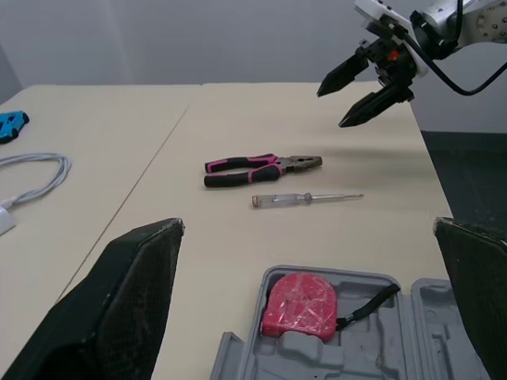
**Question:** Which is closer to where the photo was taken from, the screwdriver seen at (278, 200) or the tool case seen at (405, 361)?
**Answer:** the tool case

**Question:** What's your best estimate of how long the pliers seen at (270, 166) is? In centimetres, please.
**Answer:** 14.9 centimetres

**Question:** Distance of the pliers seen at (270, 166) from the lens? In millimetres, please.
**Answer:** 469 millimetres

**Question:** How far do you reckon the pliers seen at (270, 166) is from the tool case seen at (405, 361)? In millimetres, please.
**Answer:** 280 millimetres

